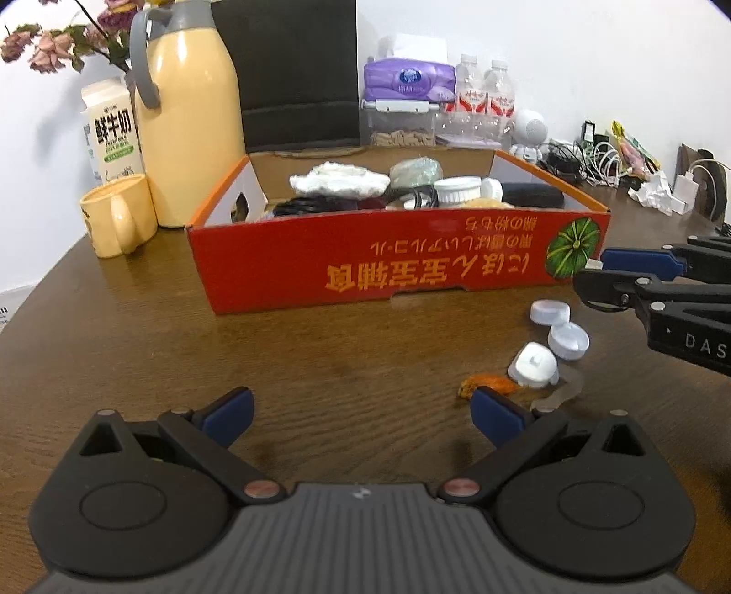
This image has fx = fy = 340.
distance from camera to the surface at x=212, y=426:
100 mm
Euclidean distance the surface at x=232, y=122 to the surface at x=212, y=426:
392 mm
depth to the surface at x=243, y=120:
452 mm
more distant of the surface at x=315, y=189 / the surface at x=209, y=150:
the surface at x=209, y=150
the surface at x=232, y=122 distance from lens:
361 mm
camera range to the surface at x=144, y=336:
219 mm
the surface at x=269, y=543 depth estimate:
44 mm
